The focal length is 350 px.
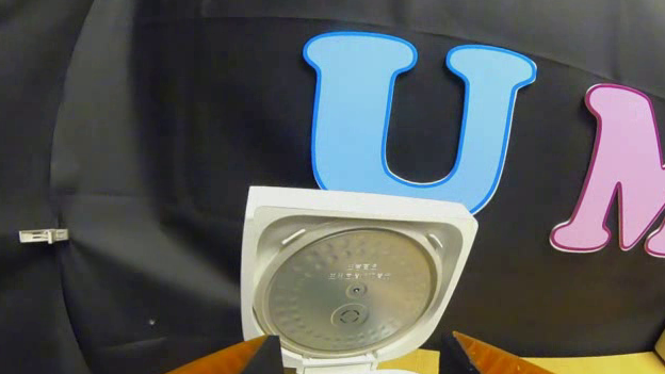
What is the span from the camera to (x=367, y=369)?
0.383 metres

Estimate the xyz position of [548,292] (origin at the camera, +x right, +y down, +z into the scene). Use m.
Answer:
(0.372, 0.213, 0.483)

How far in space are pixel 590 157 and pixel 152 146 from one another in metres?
0.739

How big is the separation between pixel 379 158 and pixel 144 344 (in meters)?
0.674

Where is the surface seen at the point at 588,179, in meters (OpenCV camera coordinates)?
(0.377, -0.012, 0.401)

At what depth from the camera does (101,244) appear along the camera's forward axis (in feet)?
1.804

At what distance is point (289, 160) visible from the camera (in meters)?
0.523

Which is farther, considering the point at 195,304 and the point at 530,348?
the point at 195,304

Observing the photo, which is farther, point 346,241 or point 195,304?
point 195,304

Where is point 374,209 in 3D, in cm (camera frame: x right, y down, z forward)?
(3.7, 2.2, 29.8)

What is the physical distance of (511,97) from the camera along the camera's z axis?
0.409 metres

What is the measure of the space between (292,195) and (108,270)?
1.740 ft

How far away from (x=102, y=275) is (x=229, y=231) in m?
0.301

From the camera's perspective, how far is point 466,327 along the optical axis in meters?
0.550

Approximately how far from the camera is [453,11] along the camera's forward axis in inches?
16.00

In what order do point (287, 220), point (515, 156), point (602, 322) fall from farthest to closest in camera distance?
point (602, 322), point (515, 156), point (287, 220)

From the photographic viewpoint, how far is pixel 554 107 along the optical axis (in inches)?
15.58

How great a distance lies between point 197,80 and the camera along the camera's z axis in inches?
20.83

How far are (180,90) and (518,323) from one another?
0.781m

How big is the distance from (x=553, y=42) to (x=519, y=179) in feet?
0.790

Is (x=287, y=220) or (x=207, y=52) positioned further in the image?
(x=207, y=52)

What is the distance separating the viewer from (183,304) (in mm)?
647

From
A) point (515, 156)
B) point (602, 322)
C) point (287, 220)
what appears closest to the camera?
point (287, 220)
